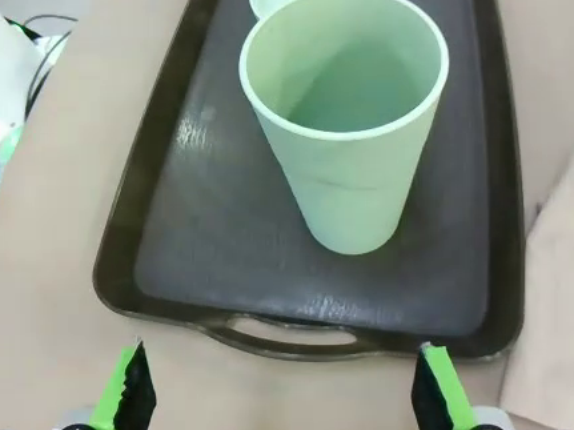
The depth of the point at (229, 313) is 12 inches.
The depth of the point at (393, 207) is 10 inches.
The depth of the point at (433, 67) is 8 inches.
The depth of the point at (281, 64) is 9 inches.
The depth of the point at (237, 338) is 12 inches.
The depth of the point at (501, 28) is 14 inches.
